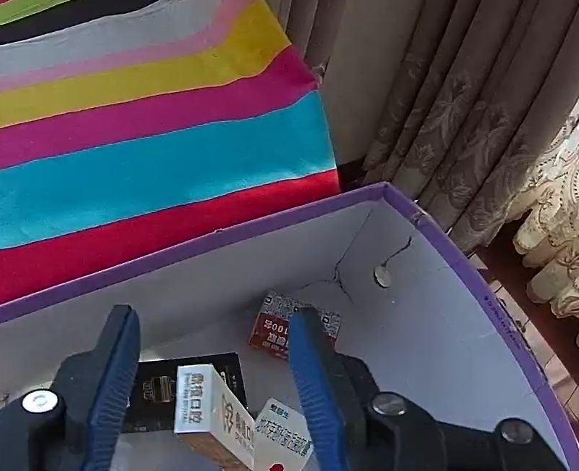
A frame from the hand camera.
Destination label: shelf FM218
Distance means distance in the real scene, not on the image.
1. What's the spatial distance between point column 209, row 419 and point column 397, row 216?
~18.7 centimeters
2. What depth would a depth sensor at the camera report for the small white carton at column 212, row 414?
~16.9 centimeters
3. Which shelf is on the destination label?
The destination label says shelf FM218.
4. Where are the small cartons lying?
They are lying inside a large open white bin with a purple rim.
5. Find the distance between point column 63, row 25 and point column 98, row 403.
~38.2 centimeters
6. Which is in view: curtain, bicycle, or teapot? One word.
Curtain
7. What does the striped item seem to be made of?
Woven or knitted fabric
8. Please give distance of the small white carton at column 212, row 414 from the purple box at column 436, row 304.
~18.1 centimeters
